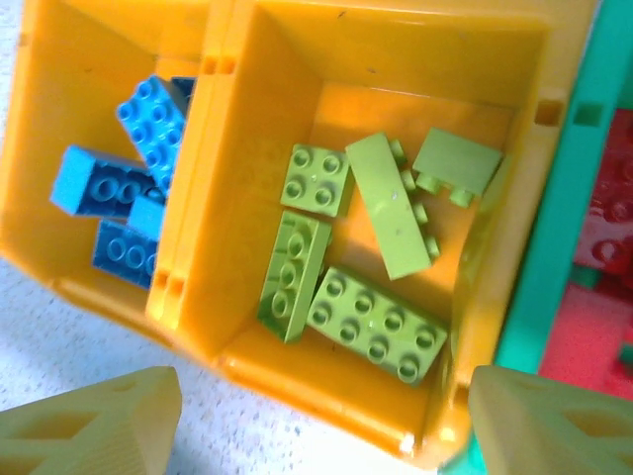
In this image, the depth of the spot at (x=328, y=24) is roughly fourteen centimetres.
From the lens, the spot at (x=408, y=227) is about seventeen centimetres away.
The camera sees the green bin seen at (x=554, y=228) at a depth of eleven centimetres.
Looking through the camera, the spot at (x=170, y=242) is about sixteen centimetres away.
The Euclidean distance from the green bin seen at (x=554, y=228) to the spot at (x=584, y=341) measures four centimetres.
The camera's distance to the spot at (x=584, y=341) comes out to twelve centimetres.
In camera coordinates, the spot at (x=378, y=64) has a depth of seventeen centimetres.
